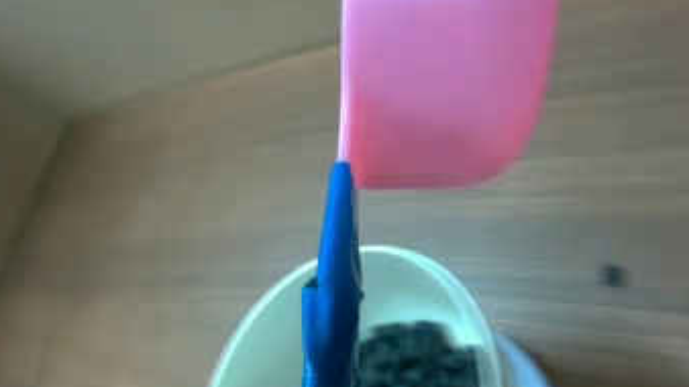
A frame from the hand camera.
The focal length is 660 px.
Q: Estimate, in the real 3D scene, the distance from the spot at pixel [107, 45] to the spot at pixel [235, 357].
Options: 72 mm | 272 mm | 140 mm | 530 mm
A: 530 mm
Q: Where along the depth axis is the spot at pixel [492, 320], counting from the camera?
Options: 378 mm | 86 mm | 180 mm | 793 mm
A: 378 mm
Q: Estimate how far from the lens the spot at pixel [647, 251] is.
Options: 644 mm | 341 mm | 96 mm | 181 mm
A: 341 mm
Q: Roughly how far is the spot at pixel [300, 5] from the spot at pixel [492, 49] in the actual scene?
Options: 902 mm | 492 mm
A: 492 mm
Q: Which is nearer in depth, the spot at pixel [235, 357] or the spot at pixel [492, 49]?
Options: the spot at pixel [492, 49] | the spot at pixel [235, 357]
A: the spot at pixel [492, 49]
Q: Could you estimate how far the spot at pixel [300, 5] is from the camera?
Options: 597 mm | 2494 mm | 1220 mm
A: 597 mm
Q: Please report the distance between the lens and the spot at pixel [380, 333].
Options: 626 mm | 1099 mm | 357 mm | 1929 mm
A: 357 mm
